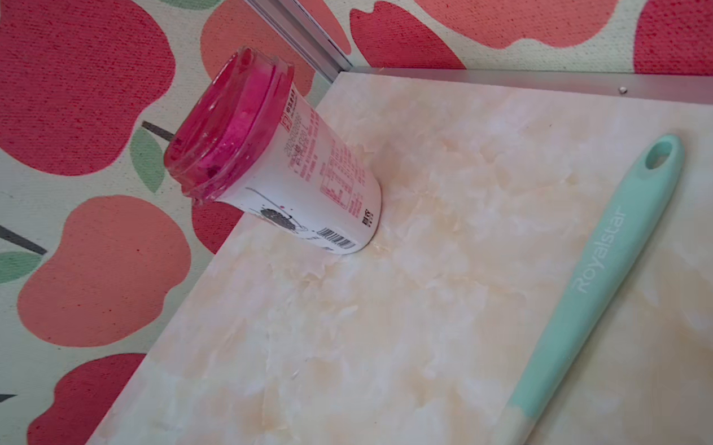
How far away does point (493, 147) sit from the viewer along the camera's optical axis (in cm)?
21.0

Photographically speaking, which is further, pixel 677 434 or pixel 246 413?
pixel 246 413

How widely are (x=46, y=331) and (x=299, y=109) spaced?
1.527 ft

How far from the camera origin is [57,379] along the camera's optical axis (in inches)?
20.86

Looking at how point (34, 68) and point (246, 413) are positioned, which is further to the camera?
point (34, 68)

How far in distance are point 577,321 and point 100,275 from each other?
543mm

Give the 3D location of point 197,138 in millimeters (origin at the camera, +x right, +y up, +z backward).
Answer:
(-80, 40, -224)

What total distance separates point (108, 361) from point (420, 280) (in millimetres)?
506

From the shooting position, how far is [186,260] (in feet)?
1.799

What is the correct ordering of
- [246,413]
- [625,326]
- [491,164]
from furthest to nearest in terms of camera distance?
[246,413]
[491,164]
[625,326]

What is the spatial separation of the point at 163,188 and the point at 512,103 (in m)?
0.436

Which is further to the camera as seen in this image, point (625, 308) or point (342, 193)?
point (342, 193)

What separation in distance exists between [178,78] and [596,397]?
1.679 ft

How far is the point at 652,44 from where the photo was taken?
17.1 cm

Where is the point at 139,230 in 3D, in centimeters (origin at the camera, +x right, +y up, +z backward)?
(-25.4, -1.3, -51.8)

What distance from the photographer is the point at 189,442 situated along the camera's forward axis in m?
0.311

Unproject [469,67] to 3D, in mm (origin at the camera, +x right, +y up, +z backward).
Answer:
(96, 119, -312)

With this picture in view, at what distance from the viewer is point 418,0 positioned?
0.292 m

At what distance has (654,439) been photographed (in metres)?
0.095

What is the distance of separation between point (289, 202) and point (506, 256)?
124mm

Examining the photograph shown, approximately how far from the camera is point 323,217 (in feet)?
0.781

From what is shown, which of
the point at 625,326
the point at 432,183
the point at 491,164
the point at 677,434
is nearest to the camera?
the point at 677,434

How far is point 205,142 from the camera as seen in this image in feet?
0.702
